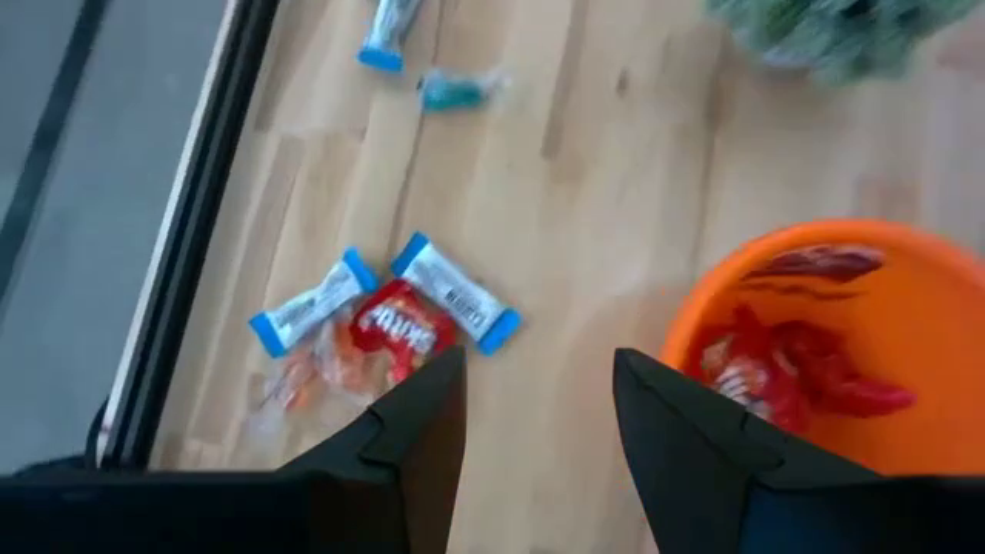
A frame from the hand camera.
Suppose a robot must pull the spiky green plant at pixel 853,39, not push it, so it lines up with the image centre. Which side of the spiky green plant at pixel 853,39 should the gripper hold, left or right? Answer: Left
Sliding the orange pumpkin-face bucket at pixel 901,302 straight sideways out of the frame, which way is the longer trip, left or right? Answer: Left
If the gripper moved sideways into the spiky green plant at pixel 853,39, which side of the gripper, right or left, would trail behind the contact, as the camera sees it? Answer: Left
